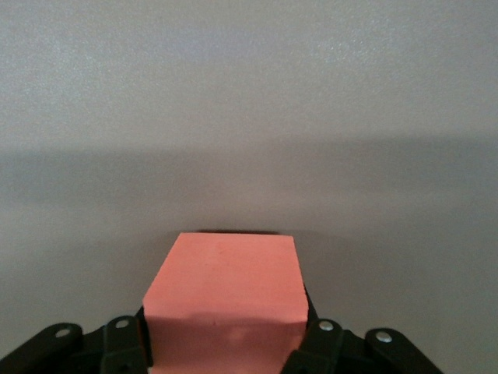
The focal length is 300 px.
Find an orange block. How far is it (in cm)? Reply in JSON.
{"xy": [226, 303], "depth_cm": 11.1}
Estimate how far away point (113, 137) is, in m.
0.16
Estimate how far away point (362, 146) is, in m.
0.17
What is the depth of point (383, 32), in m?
0.15
